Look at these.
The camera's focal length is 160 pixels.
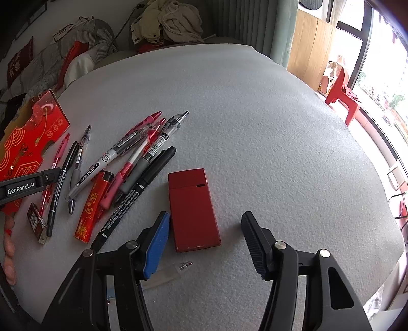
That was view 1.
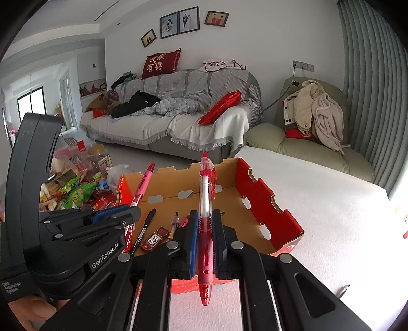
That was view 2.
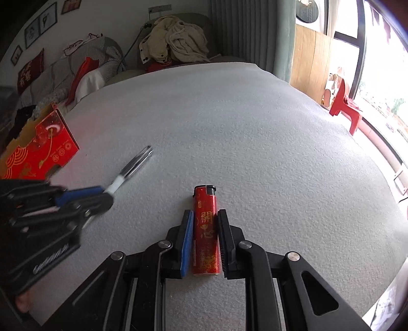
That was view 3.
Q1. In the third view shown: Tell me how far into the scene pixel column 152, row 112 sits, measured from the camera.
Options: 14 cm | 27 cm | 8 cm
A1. 27 cm

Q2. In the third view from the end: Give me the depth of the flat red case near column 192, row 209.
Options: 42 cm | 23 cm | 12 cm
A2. 12 cm

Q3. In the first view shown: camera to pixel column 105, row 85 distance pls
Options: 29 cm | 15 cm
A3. 29 cm

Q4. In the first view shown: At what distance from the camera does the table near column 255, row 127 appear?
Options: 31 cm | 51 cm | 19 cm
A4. 19 cm

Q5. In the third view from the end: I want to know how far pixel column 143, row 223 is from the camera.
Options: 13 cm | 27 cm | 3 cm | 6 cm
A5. 13 cm

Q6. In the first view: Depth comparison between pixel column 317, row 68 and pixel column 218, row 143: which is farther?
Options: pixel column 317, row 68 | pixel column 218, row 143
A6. pixel column 317, row 68

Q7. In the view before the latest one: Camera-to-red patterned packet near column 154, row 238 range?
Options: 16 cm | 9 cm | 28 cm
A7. 28 cm

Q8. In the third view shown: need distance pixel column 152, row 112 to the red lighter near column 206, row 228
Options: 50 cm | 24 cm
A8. 24 cm

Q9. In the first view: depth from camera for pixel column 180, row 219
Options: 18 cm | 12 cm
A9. 12 cm

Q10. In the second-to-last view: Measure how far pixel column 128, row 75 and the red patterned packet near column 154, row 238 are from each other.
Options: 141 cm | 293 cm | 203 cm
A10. 293 cm

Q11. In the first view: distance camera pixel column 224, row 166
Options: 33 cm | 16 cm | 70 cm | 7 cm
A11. 16 cm

